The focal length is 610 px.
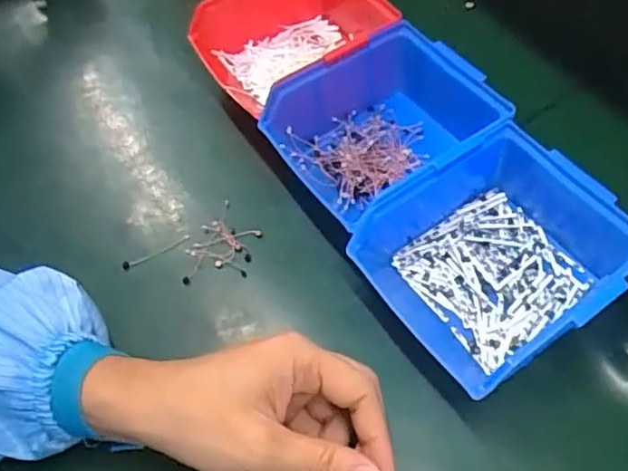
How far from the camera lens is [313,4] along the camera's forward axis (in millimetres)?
536

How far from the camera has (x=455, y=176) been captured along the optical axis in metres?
0.43

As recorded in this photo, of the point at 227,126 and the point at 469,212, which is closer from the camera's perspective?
the point at 469,212

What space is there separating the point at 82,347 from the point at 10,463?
0.291 feet

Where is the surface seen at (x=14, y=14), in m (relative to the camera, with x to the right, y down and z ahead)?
(-0.301, -0.223, 0.620)

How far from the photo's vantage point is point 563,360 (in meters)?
0.36

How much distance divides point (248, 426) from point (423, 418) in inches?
4.80

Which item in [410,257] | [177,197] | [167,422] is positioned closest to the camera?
[167,422]

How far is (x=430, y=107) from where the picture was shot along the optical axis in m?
0.46

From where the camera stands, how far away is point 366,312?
0.40 metres

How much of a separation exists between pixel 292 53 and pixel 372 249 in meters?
0.20

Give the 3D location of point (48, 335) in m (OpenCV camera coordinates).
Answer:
(-0.141, 0.053, 0.327)

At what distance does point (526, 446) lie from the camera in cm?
34.5

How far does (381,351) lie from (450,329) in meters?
0.05

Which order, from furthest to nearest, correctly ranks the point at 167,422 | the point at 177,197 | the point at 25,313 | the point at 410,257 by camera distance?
the point at 177,197
the point at 410,257
the point at 25,313
the point at 167,422

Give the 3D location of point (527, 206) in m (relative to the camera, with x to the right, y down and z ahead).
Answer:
(0.150, -0.021, 0.421)

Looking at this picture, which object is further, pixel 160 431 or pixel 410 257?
pixel 410 257

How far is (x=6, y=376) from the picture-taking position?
312 millimetres

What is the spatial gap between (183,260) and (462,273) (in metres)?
0.19

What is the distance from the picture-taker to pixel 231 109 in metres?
0.50

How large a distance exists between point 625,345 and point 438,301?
114mm

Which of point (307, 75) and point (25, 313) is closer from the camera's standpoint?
point (25, 313)

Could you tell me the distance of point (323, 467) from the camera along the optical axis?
29.5cm
